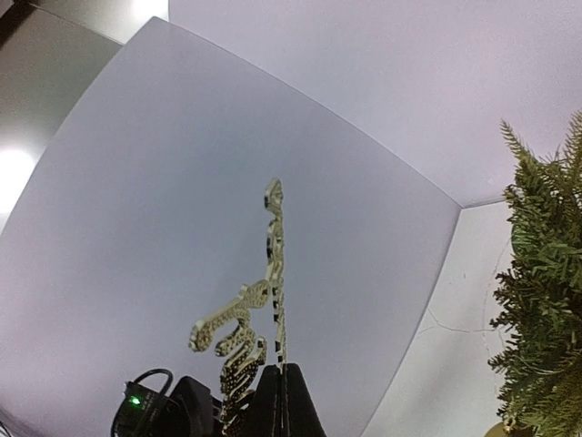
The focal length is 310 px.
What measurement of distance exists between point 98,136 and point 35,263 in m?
0.30

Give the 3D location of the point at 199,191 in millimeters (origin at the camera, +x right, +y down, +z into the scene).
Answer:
(-170, -55, 608)

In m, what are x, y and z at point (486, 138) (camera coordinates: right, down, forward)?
(0.399, -0.159, 0.519)

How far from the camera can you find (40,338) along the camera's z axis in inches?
18.91

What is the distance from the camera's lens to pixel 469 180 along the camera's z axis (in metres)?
0.67

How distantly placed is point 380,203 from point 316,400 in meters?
0.47

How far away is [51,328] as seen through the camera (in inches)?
19.36

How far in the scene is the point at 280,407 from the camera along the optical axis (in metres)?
0.07

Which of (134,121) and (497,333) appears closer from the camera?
(497,333)

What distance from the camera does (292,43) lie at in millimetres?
560

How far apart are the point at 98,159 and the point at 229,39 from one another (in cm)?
38.9

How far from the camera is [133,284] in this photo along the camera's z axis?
55.3cm

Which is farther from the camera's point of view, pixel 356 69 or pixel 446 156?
pixel 446 156

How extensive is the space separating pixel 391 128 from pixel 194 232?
483 mm

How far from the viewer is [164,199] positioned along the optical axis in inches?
23.14

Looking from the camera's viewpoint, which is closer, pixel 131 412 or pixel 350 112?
pixel 131 412

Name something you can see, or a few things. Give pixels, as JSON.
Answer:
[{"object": "flat gold script ornament", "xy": [255, 296]}]

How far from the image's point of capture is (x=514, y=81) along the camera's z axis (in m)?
0.37
